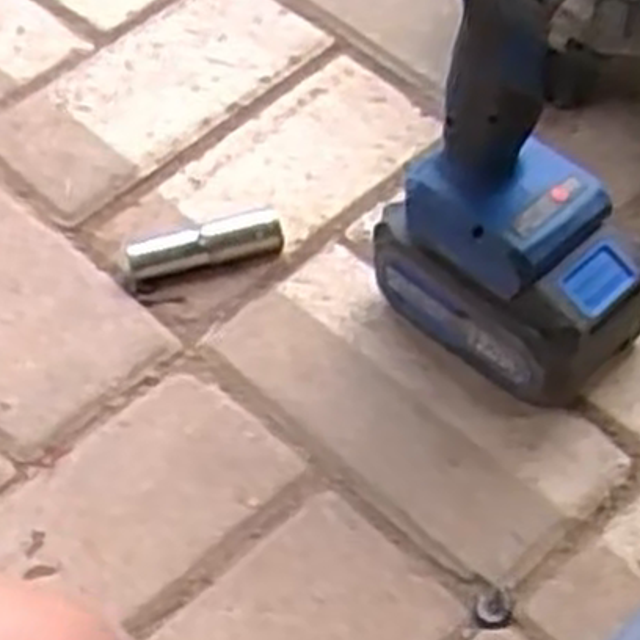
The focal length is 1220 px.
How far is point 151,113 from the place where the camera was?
680 mm

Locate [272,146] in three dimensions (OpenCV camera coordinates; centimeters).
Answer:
(-2.5, -9.2, 66.6)

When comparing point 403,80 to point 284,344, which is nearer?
point 284,344

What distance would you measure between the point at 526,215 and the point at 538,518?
127 mm

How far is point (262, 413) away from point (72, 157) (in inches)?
7.60

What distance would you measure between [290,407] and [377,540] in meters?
0.08

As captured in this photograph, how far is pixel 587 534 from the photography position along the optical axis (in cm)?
50.6

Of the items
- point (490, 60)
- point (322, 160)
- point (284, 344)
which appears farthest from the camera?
point (322, 160)

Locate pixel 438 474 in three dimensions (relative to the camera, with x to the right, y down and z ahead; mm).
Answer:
(52, 67, 528)

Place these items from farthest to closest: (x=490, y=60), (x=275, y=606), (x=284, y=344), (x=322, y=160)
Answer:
1. (x=322, y=160)
2. (x=284, y=344)
3. (x=275, y=606)
4. (x=490, y=60)

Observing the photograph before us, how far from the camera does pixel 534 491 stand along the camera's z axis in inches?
20.41

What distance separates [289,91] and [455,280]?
20.5cm

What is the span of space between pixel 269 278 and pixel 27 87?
19.9 centimetres

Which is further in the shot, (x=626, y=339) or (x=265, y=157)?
(x=265, y=157)

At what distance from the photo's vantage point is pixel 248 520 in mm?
528

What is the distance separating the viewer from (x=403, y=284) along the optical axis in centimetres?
55.4

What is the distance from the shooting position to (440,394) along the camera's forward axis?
1.821ft

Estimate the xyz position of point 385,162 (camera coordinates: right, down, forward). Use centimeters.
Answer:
(3.4, -8.2, 64.8)

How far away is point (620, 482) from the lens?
0.52 m

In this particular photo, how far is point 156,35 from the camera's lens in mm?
717

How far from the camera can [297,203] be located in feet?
2.10

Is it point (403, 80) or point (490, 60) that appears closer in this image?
point (490, 60)
